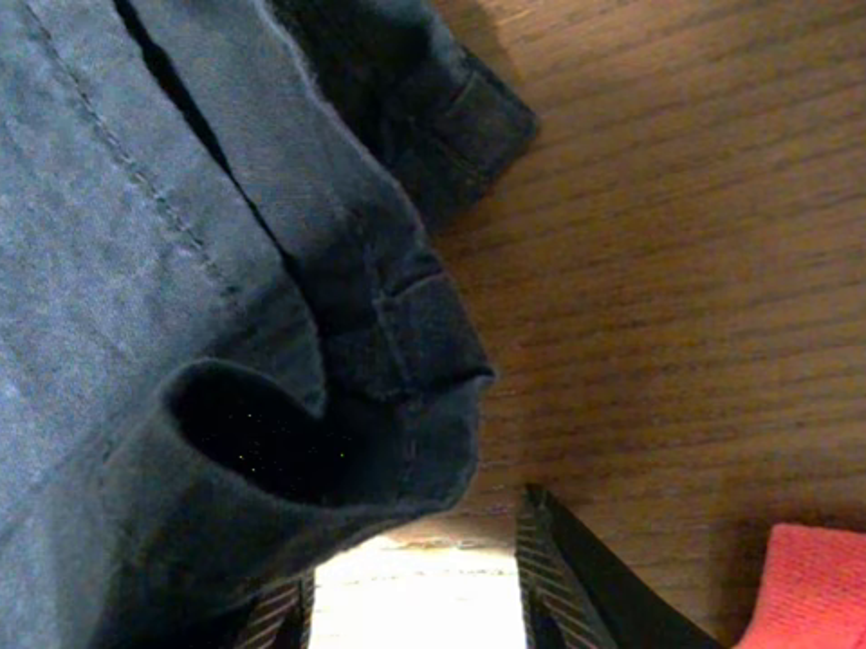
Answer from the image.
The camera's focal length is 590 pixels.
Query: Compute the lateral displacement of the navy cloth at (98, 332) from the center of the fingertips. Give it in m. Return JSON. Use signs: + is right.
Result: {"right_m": -0.061}
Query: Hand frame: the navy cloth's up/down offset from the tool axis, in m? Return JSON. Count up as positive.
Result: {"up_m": 0.023}
